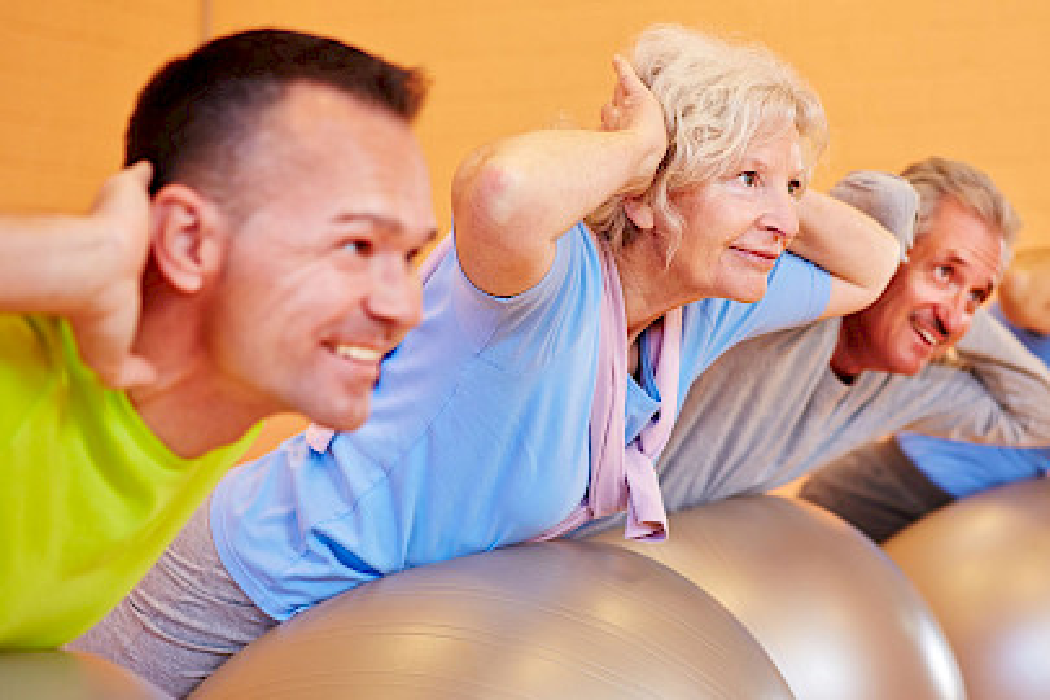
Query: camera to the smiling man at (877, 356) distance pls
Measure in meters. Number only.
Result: 2.60
